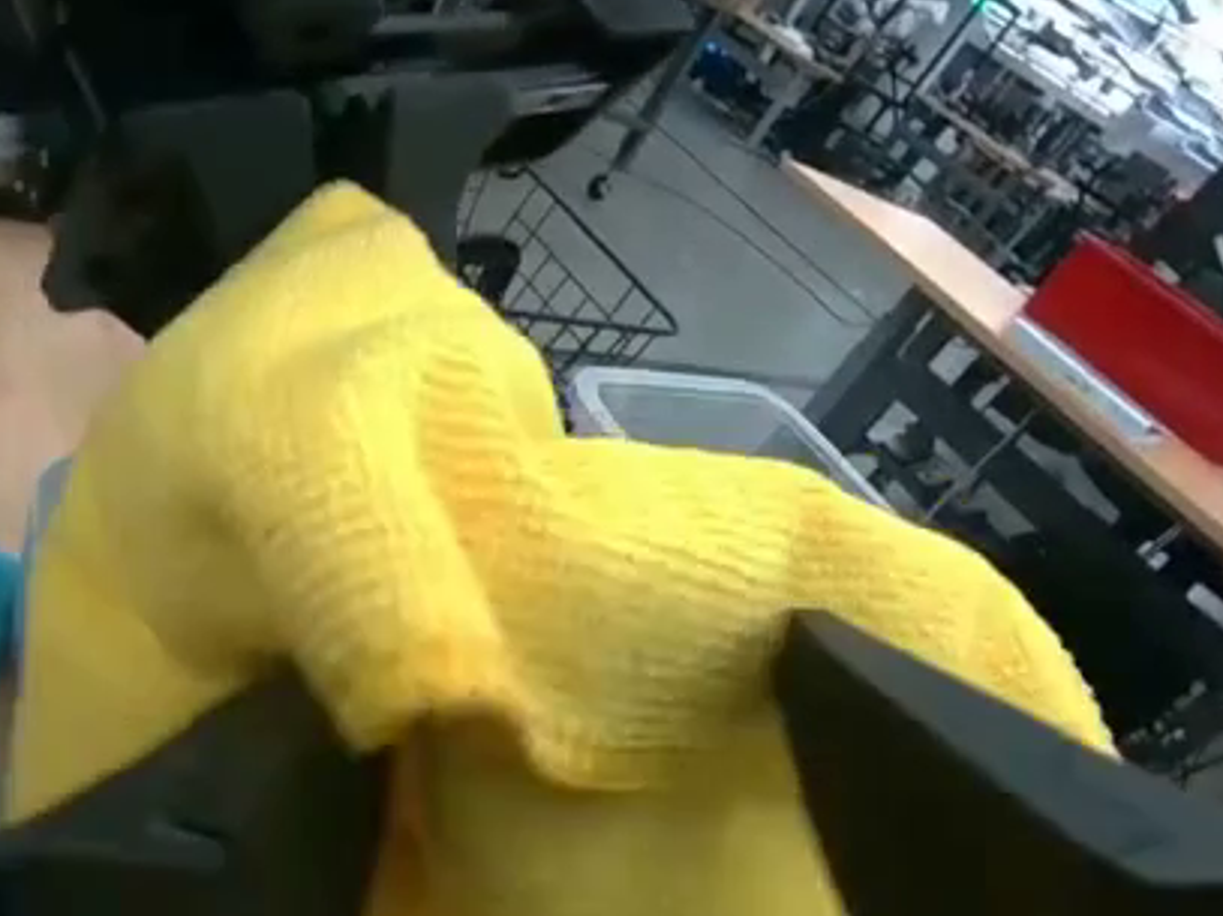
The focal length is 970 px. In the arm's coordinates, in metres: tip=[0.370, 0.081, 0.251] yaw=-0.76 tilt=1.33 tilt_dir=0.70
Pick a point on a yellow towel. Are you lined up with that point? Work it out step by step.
Yellow towel: pixel (521, 587)
Spot straight below the gripper: (606, 637)
Gap right in the image: about -0.016 m
Gap up in the image: about -0.011 m (measured parallel to the ground, though from here the point appears above the landing spot)
Image right, in the arm's axes = (cos(yaw), sin(yaw)) = (cos(-0.76), sin(-0.76)) = (0.725, -0.689)
Image up, in the arm's axes = (-sin(yaw), cos(yaw)) = (0.689, 0.725)
Move = gap right * image right + gap up * image up = -0.016 * (0.725, -0.689) + (-0.011) * (0.689, 0.725) = (-0.019, 0.003) m
New position = tip + move = (0.370, 0.081) + (-0.019, 0.003) = (0.351, 0.084) m
Distance to move = sqrt((-0.019)^2 + 0.003^2) = 0.019 m
Lined up (within 0.02 m)? 0.019 < 0.02, so yes
